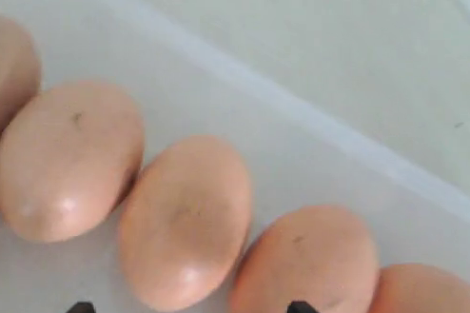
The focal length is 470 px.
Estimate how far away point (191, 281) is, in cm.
14.0
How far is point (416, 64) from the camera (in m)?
0.241
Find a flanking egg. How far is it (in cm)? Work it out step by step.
Pixel: (67, 158)
Edges: (9, 223), (126, 93)
Apparent size = √((126 - 9)² + (223 - 93)²) = 175 px
True size ≈ 5.4 cm
Depth = focal length · true size / apparent size = 470 · 5.4 / 175 = 14.5 cm
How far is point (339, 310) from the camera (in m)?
0.137
